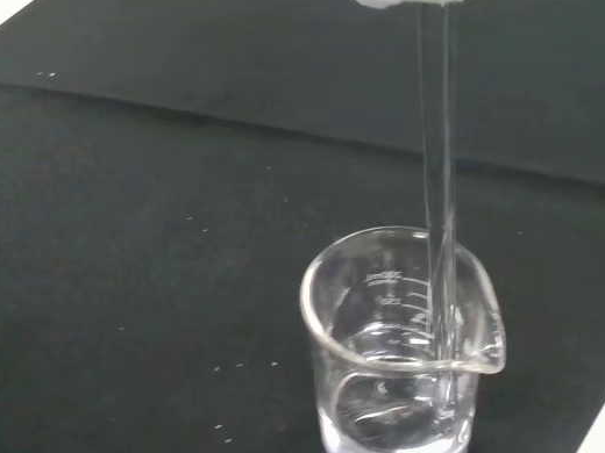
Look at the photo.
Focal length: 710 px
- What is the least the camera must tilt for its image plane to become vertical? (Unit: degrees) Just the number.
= 44
